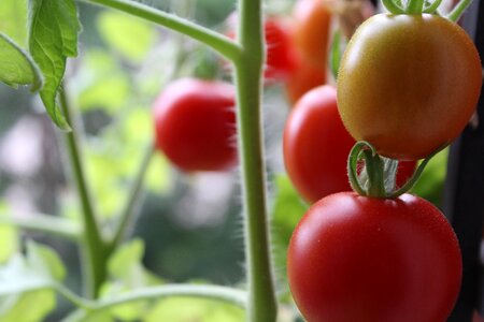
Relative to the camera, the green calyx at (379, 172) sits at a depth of 30.8 centimetres.
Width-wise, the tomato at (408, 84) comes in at 3.5 centimetres.
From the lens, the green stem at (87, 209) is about 48.5 centimetres away.
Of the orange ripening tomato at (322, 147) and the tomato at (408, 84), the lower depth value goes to the tomato.
